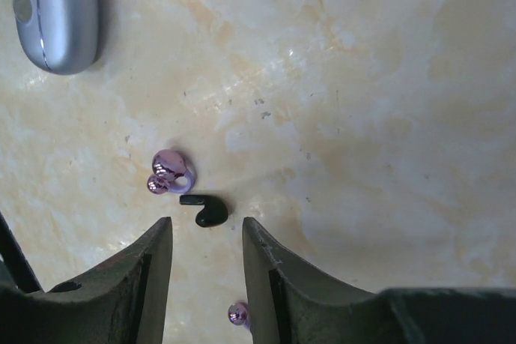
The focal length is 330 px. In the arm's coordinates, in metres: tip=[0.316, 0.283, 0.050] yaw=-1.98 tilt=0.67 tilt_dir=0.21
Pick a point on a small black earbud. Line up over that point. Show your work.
Small black earbud: pixel (212, 216)
Spot straight below the gripper: (234, 200)
Offset right in the image ≈ -0.009 m
Offset up in the image ≈ -0.008 m
Image right, in the arm's axes = (cos(yaw), sin(yaw)) = (cos(-1.98), sin(-1.98)) = (-0.398, -0.917)
Image up, in the arm's axes = (-sin(yaw), cos(yaw)) = (0.917, -0.398)
Move = offset right * image right + offset up * image up = -0.009 * (-0.398, -0.917) + (-0.008) * (0.917, -0.398) = (-0.004, 0.011) m
New position = tip + move = (0.316, 0.283) + (-0.004, 0.011) = (0.312, 0.294) m
Length of the move = sqrt((-0.004)^2 + 0.011^2) = 0.012 m
Already lined up (within 0.02 m)? 0.012 < 0.02, so yes
